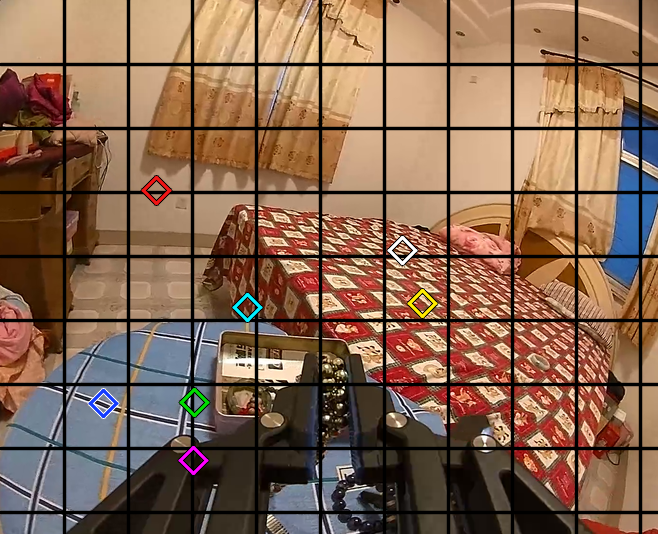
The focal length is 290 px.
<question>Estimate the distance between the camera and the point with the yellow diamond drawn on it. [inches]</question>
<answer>About 33.4 in.</answer>
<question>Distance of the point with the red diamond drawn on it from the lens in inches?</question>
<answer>Looks like 70.8 in.</answer>
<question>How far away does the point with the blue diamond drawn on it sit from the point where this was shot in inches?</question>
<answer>It's roughly 9.8 in from the lens.</answer>
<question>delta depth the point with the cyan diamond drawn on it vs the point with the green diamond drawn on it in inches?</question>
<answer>Around 30.0 in, I think.</answer>
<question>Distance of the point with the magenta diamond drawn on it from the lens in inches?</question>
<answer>2.2 in or so.</answer>
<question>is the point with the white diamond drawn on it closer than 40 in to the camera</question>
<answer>no</answer>
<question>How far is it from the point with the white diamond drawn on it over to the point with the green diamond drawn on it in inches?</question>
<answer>Approximately 47.4 in.</answer>
